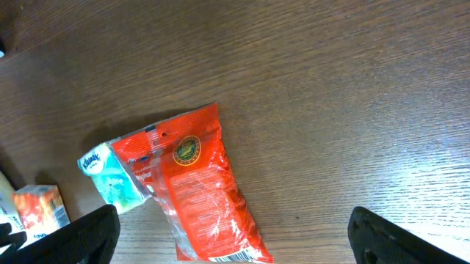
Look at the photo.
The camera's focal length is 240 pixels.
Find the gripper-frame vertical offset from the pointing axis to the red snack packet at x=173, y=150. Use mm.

Down 35 mm

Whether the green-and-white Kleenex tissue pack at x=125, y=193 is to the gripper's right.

No

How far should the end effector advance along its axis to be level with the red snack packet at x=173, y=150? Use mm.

Around 118 mm

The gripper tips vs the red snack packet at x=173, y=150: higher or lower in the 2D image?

Lower

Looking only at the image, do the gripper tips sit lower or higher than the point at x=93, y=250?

Higher

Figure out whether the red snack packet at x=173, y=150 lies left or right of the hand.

Left

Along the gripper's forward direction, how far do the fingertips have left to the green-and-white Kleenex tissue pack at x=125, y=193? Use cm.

Around 12 cm

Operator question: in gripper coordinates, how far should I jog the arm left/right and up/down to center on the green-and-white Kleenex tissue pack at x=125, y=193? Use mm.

Left 109 mm / down 86 mm

